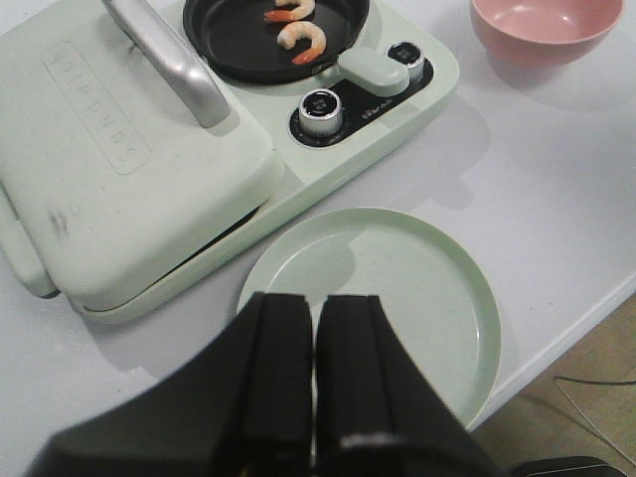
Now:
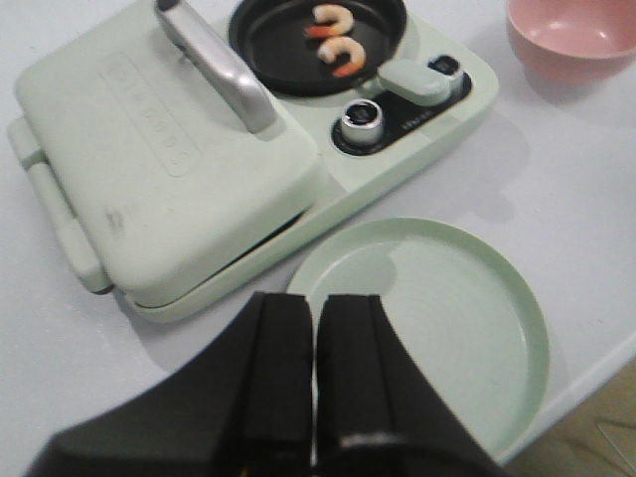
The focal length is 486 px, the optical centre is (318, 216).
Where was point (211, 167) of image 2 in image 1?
[161, 163]
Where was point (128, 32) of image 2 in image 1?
[74, 18]
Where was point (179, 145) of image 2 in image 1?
[128, 140]
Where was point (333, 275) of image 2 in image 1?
[292, 267]
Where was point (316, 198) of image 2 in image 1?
[272, 192]
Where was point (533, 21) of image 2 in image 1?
[496, 4]
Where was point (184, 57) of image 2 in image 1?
[133, 46]
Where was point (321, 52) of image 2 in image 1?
[281, 37]
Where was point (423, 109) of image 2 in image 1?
[383, 99]
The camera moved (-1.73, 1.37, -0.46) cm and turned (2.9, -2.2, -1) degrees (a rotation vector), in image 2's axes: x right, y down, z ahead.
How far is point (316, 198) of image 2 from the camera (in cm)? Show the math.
Same point in image 1: (272, 192)
Lens distortion: small
With the camera's turn undone = (272, 192) rotated by (-2.9, 2.2, 1) degrees = (291, 216)
Parallax in x = 291 - 316 = -25 px
Pixels from centre = 291 - 318 = -27 px
Depth = (focal length × move right - pixels from centre × move ahead) / parallax = (486 × (-1.73) - (-27) × (-0.46)) / (-25) = (-840.78 - 12.42) / (-25) = -853.2 / (-25) = 34.1 cm
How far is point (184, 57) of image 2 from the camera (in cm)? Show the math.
Same point in image 1: (133, 46)
Lens distortion: small
With the camera's turn undone = (133, 46) rotated by (-2.9, 2.2, 1) degrees = (160, 72)
Parallax in x = 160 - 184 = -24 px
Pixels from centre = 160 - 318 = -158 px
Depth = (focal length × move right - pixels from centre × move ahead) / parallax = (486 × (-1.73) - (-158) × (-0.46)) / (-24) = (-840.78 - 72.68) / (-24) = -913.46 / (-24) = 38.1 cm
